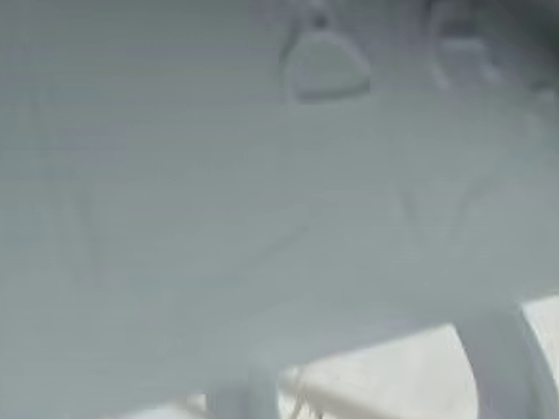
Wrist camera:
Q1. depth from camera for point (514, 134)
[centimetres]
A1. 7.7 cm

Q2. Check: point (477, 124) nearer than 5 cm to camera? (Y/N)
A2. N

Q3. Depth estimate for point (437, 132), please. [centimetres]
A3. 7.2 cm

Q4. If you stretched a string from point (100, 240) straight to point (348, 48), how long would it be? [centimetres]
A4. 3.3 cm

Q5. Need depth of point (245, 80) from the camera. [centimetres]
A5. 6.1 cm

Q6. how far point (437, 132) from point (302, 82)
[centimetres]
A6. 1.9 cm

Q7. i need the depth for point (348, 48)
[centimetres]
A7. 6.5 cm

